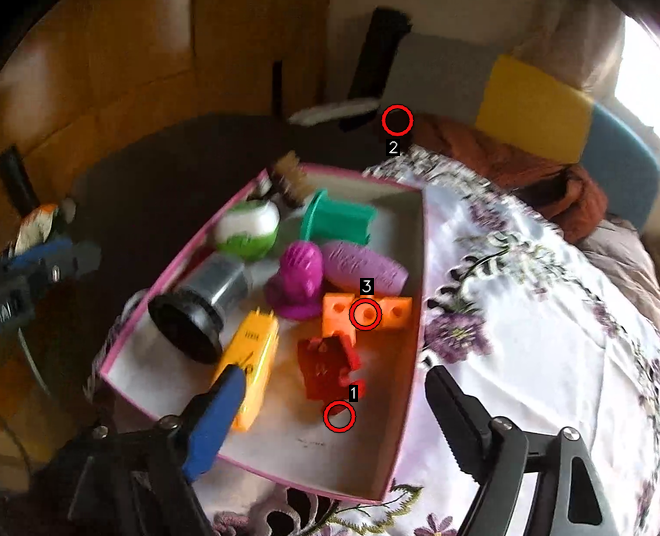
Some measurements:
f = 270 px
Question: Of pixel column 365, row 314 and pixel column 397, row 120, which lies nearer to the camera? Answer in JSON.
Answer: {"value": "pixel column 365, row 314"}

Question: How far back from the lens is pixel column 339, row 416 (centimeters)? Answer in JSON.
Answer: {"value_cm": 14.0}

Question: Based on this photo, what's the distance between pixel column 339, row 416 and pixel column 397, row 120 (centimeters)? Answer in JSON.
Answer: {"value_cm": 81.7}

